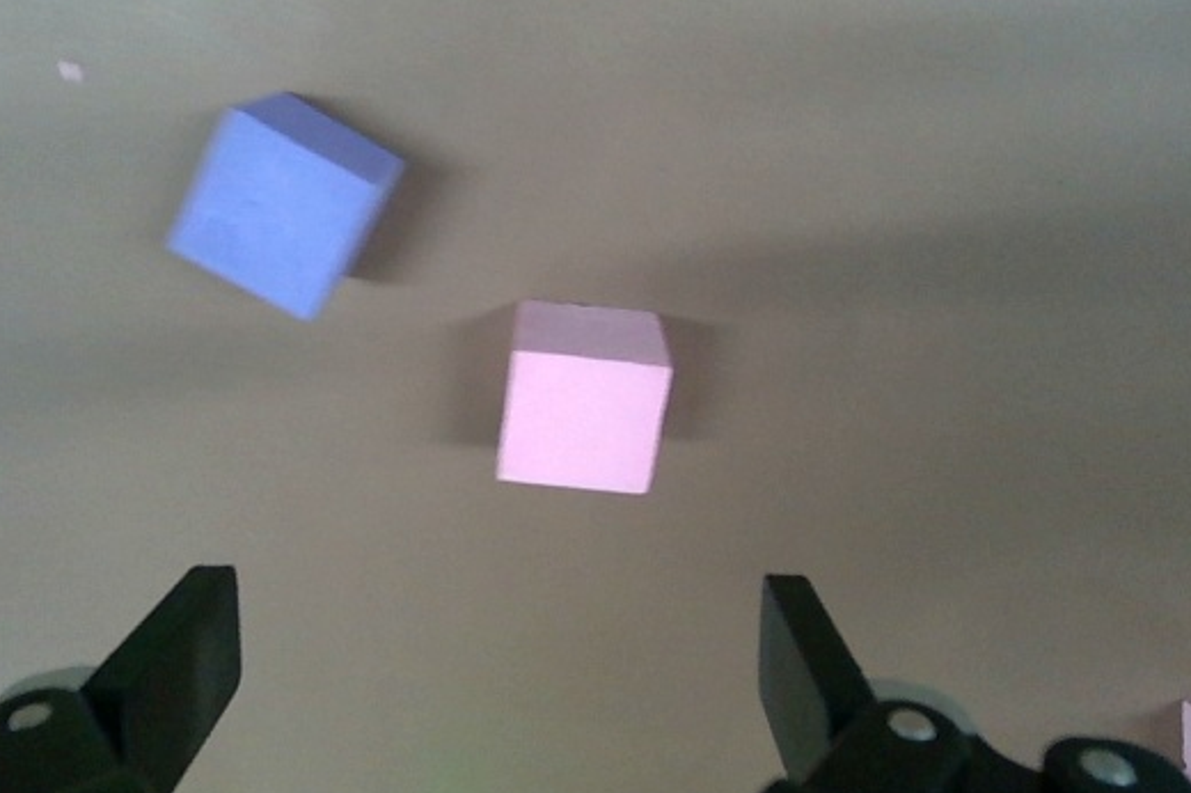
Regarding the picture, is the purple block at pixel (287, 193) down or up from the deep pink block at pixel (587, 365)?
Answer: up
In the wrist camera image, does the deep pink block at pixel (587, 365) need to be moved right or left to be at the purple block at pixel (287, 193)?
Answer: left
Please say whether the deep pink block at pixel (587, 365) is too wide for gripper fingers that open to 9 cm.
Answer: no
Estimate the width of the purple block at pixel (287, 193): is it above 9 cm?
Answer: no
